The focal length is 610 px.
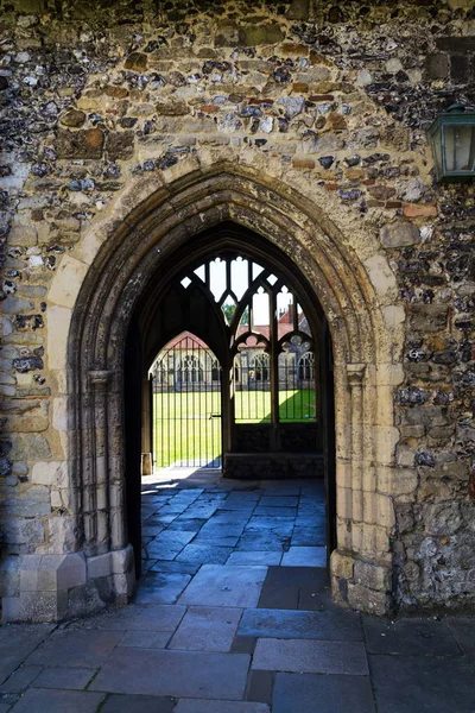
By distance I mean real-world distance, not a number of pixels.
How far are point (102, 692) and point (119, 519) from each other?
4.28 ft

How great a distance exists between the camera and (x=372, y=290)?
13.5ft

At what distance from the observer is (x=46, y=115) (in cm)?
420

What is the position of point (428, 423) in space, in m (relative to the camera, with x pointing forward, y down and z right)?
(4.07, 0.45, 1.28)

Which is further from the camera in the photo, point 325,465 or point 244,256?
point 244,256

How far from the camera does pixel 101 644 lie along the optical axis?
3.70m

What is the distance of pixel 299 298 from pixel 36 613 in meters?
5.82

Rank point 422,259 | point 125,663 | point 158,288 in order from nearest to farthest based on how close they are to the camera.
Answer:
point 125,663
point 422,259
point 158,288

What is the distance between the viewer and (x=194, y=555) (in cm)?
547

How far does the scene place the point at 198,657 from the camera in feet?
11.6

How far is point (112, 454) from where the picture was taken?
4328 millimetres

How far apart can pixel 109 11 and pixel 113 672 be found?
167 inches

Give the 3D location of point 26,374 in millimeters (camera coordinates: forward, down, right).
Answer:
(4148, 126, -1438)

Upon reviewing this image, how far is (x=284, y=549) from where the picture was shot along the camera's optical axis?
5.59m

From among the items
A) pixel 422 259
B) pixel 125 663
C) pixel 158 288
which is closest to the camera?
pixel 125 663

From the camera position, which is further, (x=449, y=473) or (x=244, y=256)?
(x=244, y=256)

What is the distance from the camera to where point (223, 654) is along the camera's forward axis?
11.7 ft

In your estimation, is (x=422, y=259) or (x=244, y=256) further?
(x=244, y=256)

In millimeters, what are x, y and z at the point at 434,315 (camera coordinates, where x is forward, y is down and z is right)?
(4098, -276, 1325)

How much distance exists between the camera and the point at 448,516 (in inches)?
159

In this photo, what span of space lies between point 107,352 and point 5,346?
0.68 m

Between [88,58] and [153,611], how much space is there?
3.85 m

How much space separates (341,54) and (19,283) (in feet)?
8.90
